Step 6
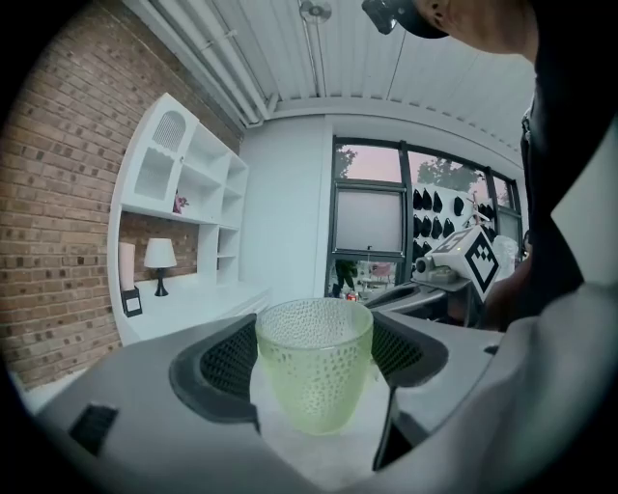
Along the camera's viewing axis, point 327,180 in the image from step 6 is 1.36 m out.
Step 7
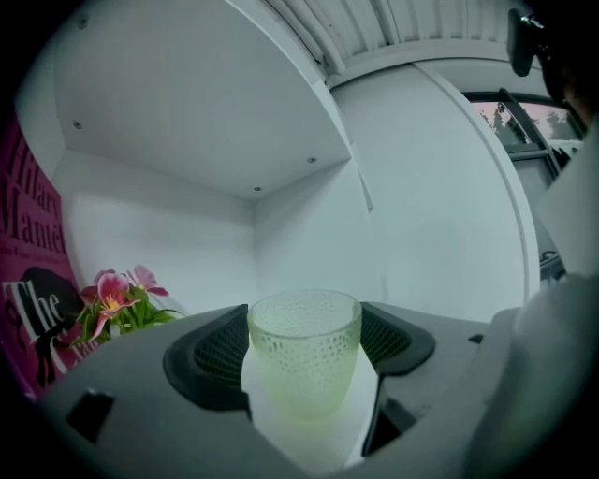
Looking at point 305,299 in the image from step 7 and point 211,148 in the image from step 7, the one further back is point 211,148 in the image from step 7.
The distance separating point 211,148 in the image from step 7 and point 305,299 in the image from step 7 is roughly 0.21 m.
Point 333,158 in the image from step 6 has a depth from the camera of 1.56 m.
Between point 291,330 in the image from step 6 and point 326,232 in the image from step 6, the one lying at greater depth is point 326,232 in the image from step 6.
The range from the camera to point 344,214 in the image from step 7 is 0.21 m.
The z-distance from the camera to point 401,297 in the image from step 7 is 0.47 m.
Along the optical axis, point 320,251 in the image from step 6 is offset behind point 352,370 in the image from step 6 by 1.29 m.
